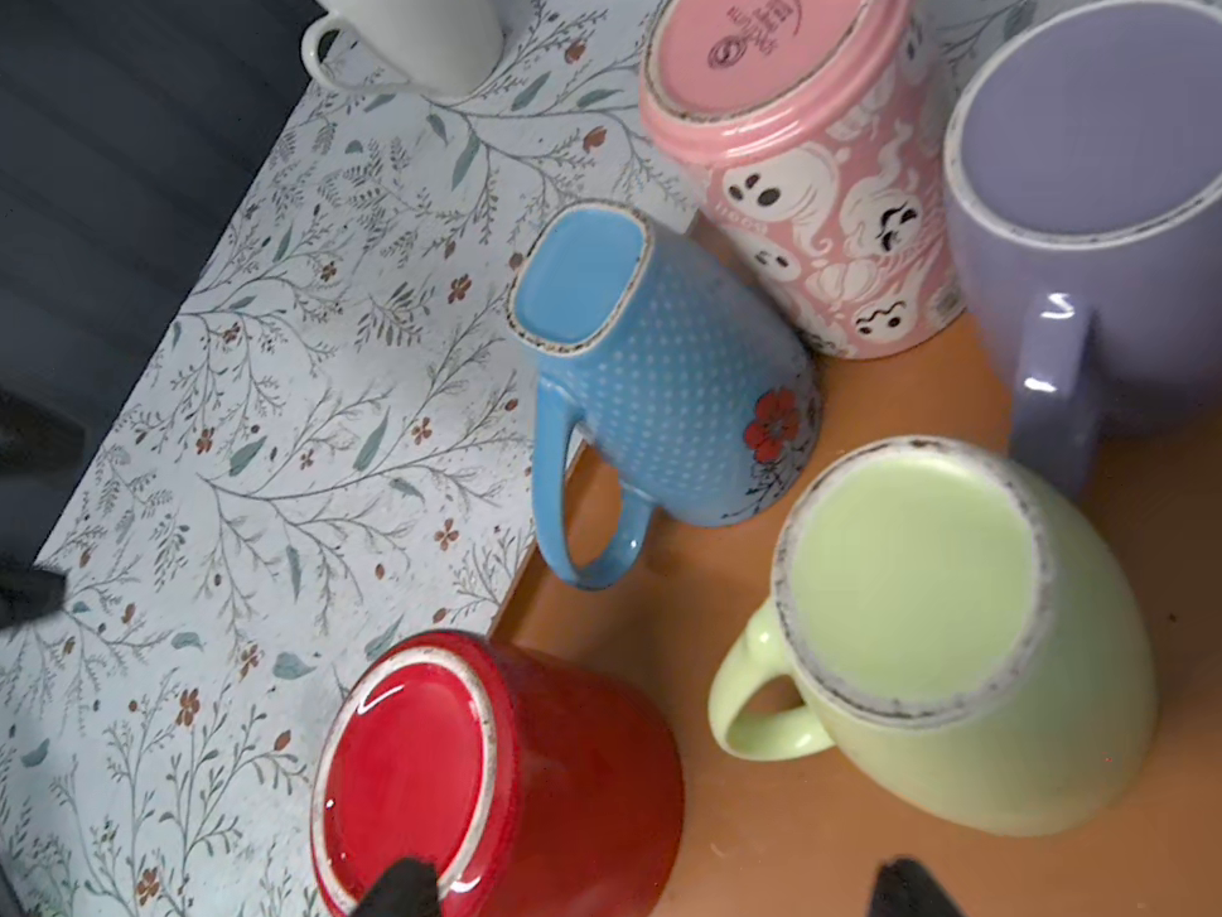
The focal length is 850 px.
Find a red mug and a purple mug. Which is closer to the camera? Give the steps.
Red mug: at (501, 767), depth ≈ 22.6 cm
Purple mug: at (1123, 141), depth ≈ 20.5 cm
Compare the depths: 20.5 < 22.6
Closer to the camera: purple mug
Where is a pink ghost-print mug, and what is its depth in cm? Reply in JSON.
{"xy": [795, 83], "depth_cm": 22.2}
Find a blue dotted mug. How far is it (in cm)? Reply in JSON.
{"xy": [677, 372], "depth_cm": 25.8}
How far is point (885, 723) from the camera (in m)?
0.164
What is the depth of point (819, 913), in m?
0.251
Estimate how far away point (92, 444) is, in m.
0.666
